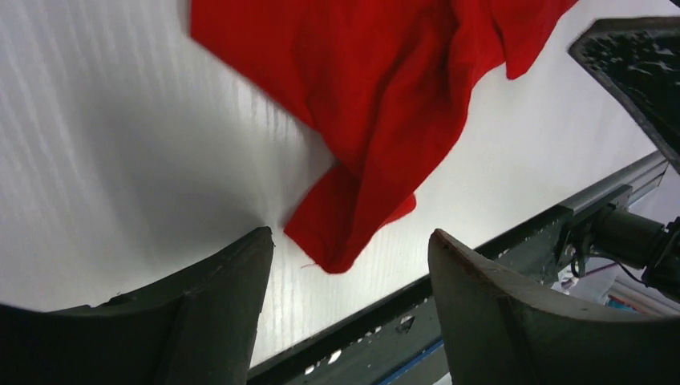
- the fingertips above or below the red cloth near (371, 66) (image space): Below.
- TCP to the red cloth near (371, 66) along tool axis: 5 cm.
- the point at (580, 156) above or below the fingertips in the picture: Above.
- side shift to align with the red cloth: Right: 1 cm.
